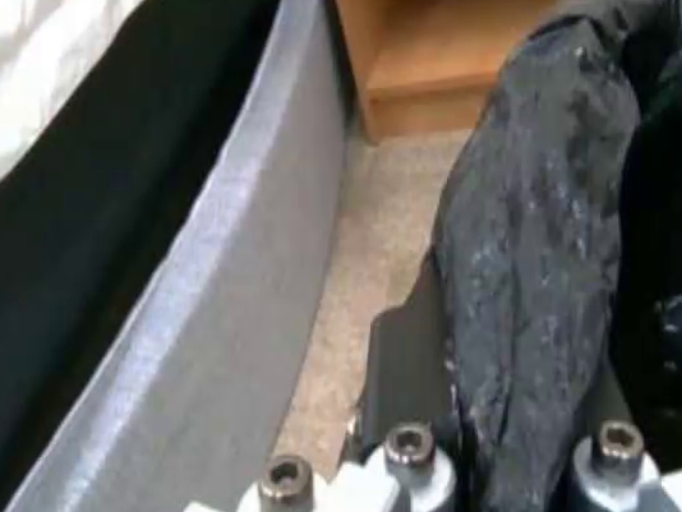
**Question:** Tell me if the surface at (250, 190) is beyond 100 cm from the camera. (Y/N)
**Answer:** N

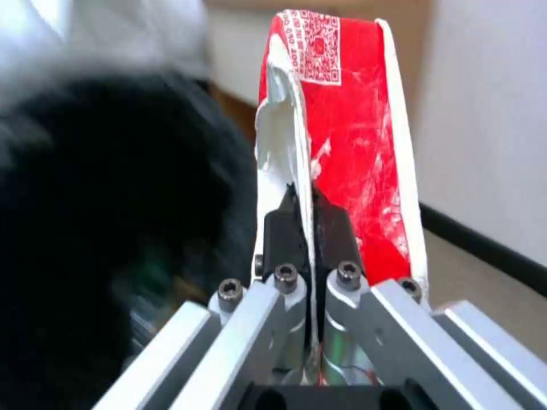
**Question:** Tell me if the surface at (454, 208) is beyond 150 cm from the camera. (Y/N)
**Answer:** N

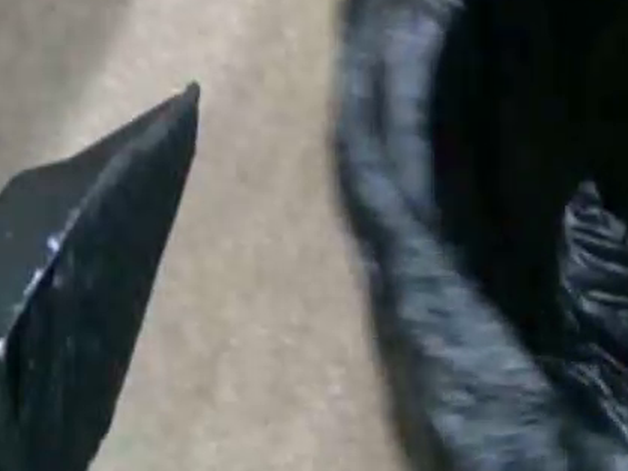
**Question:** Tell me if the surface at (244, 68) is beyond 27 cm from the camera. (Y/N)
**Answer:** Y

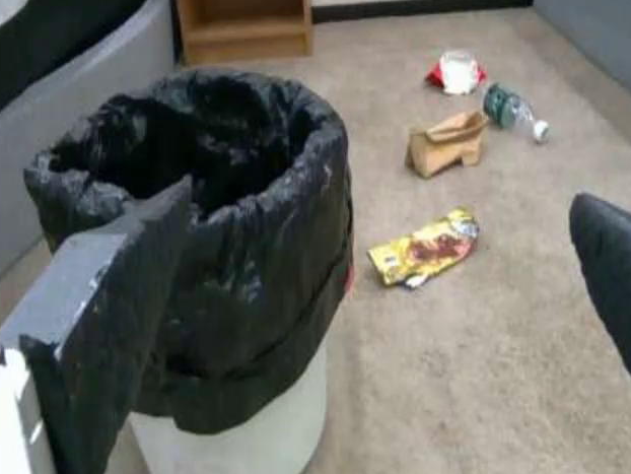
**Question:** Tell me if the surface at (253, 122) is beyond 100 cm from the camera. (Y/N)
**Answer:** N

